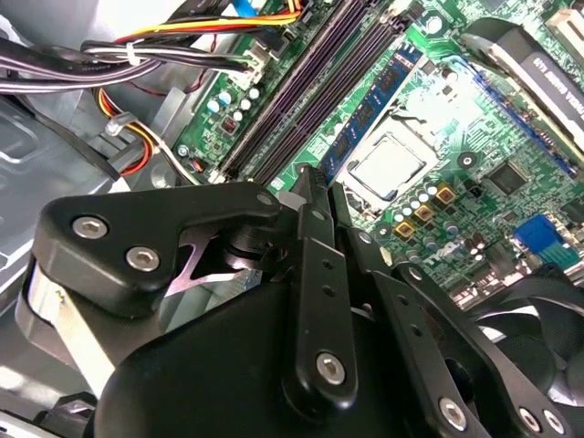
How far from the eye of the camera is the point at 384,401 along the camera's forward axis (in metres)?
0.072

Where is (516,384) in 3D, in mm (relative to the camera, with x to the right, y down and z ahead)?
(54, 40, 86)

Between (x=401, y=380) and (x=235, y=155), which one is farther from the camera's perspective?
(x=235, y=155)

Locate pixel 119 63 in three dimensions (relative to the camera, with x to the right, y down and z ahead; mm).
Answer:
(-83, -74, 173)

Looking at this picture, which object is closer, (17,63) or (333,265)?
(333,265)

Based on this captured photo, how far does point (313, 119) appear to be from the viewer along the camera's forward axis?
0.737 ft

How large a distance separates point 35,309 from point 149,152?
0.164m

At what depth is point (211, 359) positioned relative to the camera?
0.065 meters

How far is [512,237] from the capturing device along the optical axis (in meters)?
0.256

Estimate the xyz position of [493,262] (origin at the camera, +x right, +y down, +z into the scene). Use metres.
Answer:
(0.150, 0.034, 0.265)

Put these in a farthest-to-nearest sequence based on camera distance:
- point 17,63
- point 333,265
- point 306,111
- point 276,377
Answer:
point 306,111
point 17,63
point 333,265
point 276,377

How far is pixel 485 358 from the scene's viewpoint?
91 mm

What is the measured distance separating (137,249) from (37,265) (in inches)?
0.83

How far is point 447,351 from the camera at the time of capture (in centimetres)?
9.8

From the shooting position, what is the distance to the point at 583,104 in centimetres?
14.1

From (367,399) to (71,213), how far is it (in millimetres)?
73

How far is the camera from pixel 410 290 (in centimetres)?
10.1

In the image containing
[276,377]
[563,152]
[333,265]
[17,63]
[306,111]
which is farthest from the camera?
[306,111]

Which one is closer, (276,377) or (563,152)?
(276,377)

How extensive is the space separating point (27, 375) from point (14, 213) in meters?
0.093

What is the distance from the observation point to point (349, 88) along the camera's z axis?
21.3 cm

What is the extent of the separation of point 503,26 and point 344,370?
14.6 cm

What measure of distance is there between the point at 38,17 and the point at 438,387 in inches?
11.77
